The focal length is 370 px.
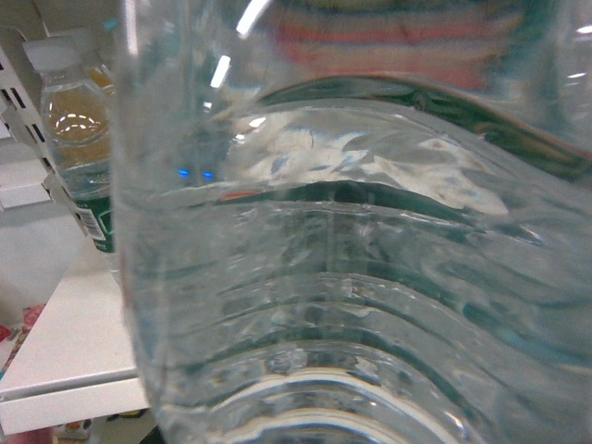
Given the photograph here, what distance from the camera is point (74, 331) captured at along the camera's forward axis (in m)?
0.338

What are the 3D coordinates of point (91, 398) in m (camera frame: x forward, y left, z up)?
(0.294, 0.168, -0.134)

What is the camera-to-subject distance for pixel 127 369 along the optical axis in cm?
29.7

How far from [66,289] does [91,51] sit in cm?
25.2

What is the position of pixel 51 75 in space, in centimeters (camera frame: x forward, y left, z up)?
(25.6, 17.4, 10.7)

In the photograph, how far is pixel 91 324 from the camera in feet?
1.128

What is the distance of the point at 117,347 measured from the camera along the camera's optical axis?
1.040 feet

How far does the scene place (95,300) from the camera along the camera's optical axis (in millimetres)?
371

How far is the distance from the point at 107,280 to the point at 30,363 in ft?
0.337

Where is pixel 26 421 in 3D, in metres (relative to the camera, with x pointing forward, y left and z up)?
(0.296, 0.220, -0.153)

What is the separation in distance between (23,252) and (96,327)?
1.291 feet

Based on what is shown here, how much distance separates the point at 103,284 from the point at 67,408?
13.0 cm

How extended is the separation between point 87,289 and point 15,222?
0.307 meters

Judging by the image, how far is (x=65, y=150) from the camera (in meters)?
0.274

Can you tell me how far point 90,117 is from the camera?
270 mm

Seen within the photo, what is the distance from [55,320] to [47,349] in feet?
0.118

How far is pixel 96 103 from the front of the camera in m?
0.270

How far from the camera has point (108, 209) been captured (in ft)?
0.966
